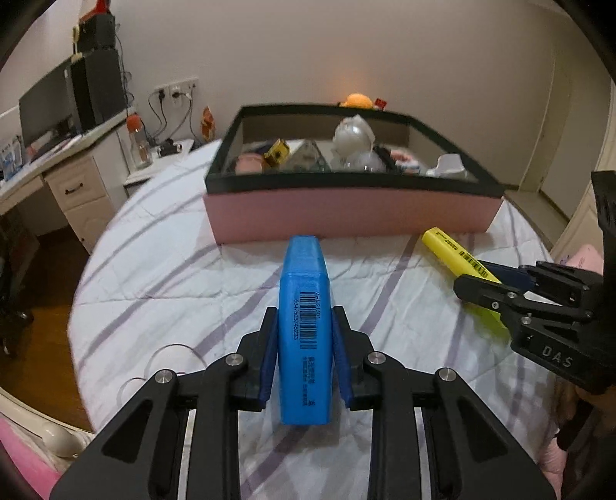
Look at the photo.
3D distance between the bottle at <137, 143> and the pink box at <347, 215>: 106.7 cm
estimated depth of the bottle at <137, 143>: 77.7 cm
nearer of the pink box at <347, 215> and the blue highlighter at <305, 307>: the blue highlighter
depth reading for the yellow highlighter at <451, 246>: 15.8 cm
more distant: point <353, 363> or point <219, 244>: point <219, 244>
